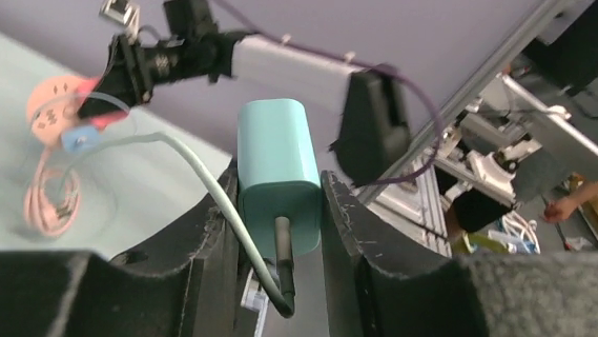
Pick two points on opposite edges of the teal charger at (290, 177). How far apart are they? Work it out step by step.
True span ≈ 2.5 cm
Endpoints: (239, 179), (319, 177)
Apparent span = √((319 - 239)² + (179 - 177)²) = 80 px
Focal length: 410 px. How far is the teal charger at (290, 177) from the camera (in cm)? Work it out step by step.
Distance = focal length × true span / apparent span = 410 × 2.5 / 80 = 12.8 cm
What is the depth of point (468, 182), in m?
1.400
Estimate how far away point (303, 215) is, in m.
0.133
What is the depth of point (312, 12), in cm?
75.7
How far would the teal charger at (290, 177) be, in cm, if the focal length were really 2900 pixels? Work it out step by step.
Distance = focal length × true span / apparent span = 2900 × 2.5 / 80 = 90.6 cm
